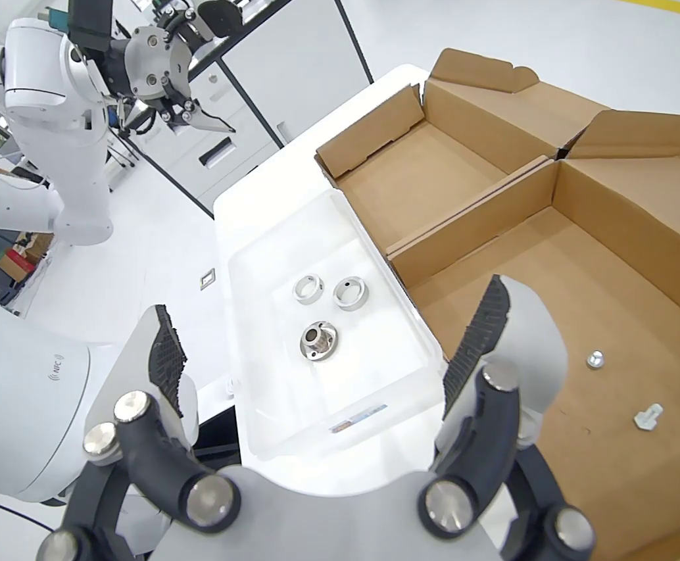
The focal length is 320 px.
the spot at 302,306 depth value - 48.4 cm
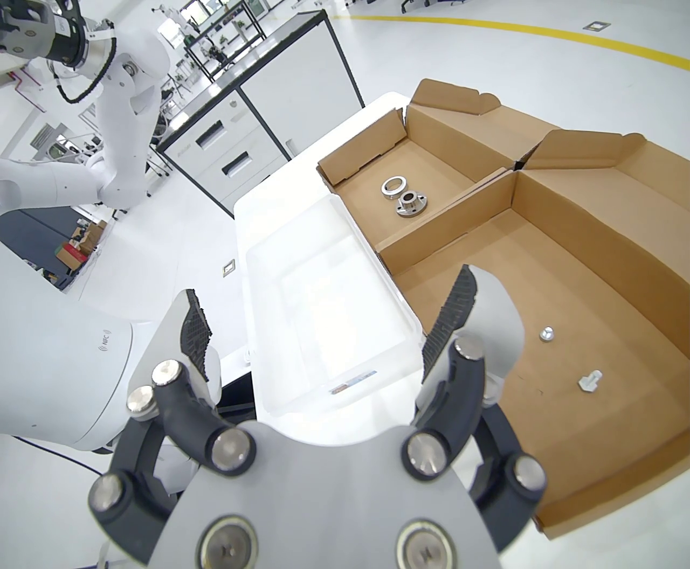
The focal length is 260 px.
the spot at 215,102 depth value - 87.5 cm
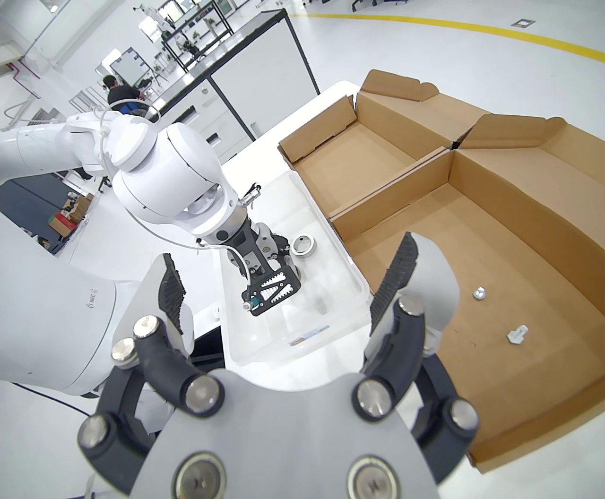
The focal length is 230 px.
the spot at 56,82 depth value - 409.8 cm
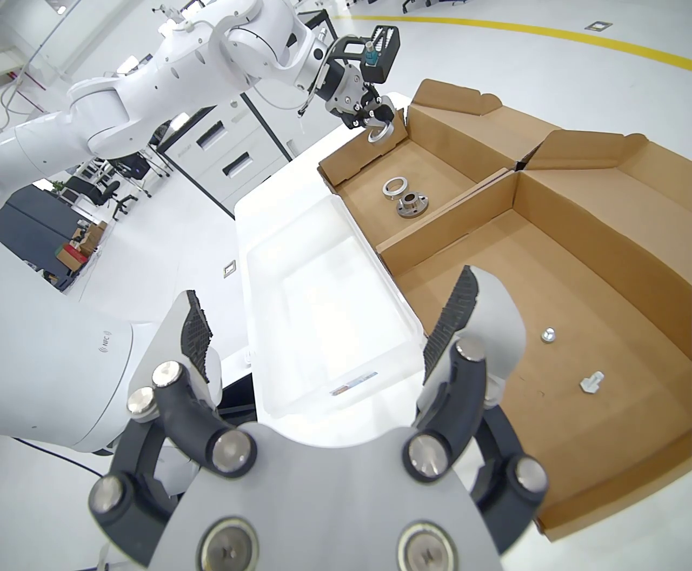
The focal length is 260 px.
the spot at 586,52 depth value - 134.9 cm
